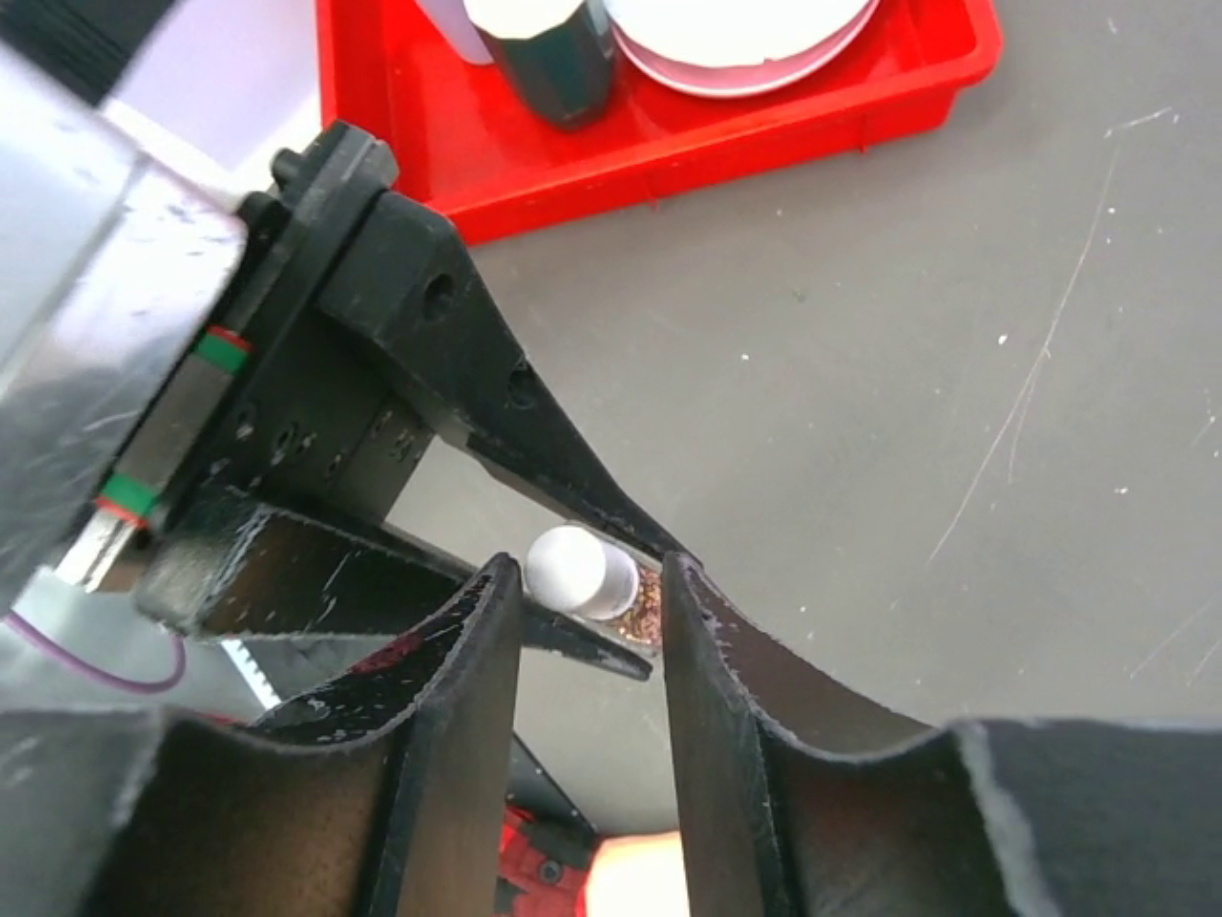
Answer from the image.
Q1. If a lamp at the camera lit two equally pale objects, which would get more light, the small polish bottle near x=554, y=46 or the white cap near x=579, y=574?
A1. The white cap.

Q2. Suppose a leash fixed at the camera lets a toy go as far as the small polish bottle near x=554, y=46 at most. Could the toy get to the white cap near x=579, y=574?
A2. Yes.

